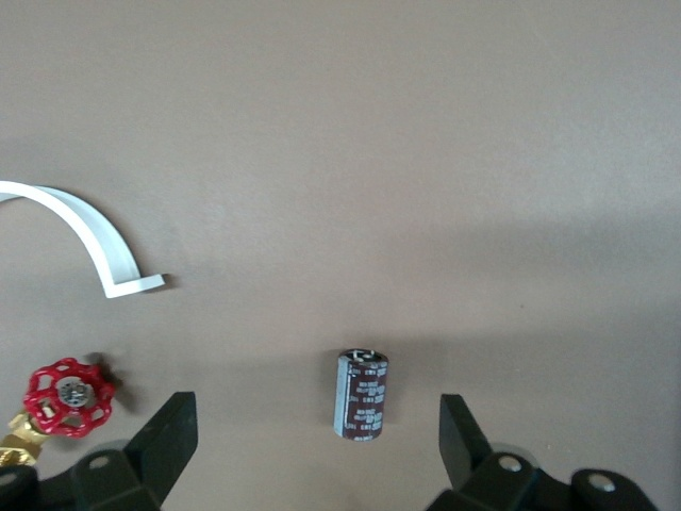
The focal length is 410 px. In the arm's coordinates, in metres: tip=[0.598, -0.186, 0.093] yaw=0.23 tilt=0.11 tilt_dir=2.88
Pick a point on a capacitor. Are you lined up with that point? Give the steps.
Capacitor: at (363, 367)
Spot straight below the gripper: (339, 362)
Gap right in the image ≈ 0.014 m
Gap up in the image ≈ -0.001 m
Image right, in the arm's axes = (cos(yaw), sin(yaw)) = (cos(0.23), sin(0.23)) = (0.974, 0.228)
Image up, in the arm's axes = (-sin(yaw), cos(yaw)) = (-0.228, 0.974)
Move = gap right * image right + gap up * image up = 0.014 * (0.974, 0.228) + (-0.001) * (-0.228, 0.974) = (0.014, 0.002) m
New position = tip + move = (0.598, -0.186) + (0.014, 0.002) = (0.612, -0.184) m
Distance to move = sqrt(0.014^2 + 0.002^2) = 0.014 m
Lined up (within 0.02 m)? 0.014 < 0.02, so yes
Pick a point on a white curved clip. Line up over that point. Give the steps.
White curved clip: at (121, 279)
Spot straight below the gripper: (339, 362)
Gap right in the image ≈ -0.138 m
Gap up in the image ≈ 0.050 m
Image right, in the arm's axes = (cos(yaw), sin(yaw)) = (cos(0.23), sin(0.23)) = (0.974, 0.228)
Image up, in the arm's axes = (-sin(yaw), cos(yaw)) = (-0.228, 0.974)
Move = gap right * image right + gap up * image up = -0.138 * (0.974, 0.228) + 0.050 * (-0.228, 0.974) = (-0.146, 0.017) m
New position = tip + move = (0.598, -0.186) + (-0.146, 0.017) = (0.452, -0.169) m
Distance to move = sqrt((-0.146)^2 + 0.017^2) = 0.147 m
Lined up before the move (within 0.02 m)? 0.147 >= 0.02, so no
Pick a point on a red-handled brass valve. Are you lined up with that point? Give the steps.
Red-handled brass valve: at (67, 399)
Spot straight below the gripper: (339, 362)
Gap right in the image ≈ -0.165 m
Gap up in the image ≈ -0.022 m
Image right, in the arm's axes = (cos(yaw), sin(yaw)) = (cos(0.23), sin(0.23)) = (0.974, 0.228)
Image up, in the arm's axes = (-sin(yaw), cos(yaw)) = (-0.228, 0.974)
Move = gap right * image right + gap up * image up = -0.165 * (0.974, 0.228) + (-0.022) * (-0.228, 0.974) = (-0.156, -0.059) m
New position = tip + move = (0.598, -0.186) + (-0.156, -0.059) = (0.442, -0.245) m
Distance to move = sqrt((-0.156)^2 + (-0.059)^2) = 0.167 m
Lined up (within 0.02 m)? 0.167 >= 0.02, so no
